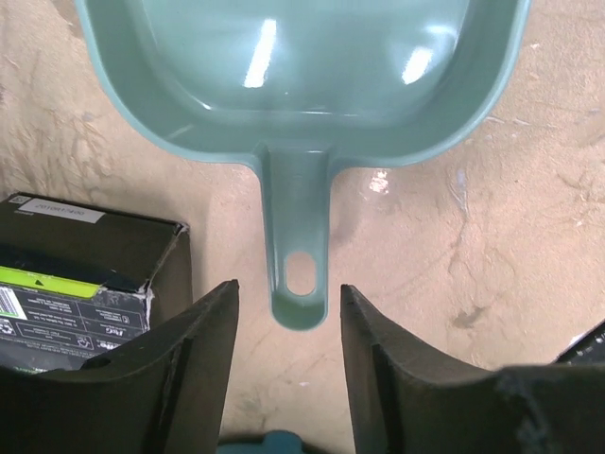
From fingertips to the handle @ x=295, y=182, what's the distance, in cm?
~4.3 centimeters
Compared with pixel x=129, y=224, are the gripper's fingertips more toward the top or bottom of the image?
bottom
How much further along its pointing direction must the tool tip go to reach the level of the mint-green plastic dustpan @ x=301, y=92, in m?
~0.061 meters
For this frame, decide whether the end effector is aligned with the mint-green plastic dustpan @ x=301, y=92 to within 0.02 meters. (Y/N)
N
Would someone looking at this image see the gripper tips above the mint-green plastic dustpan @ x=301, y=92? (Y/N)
N
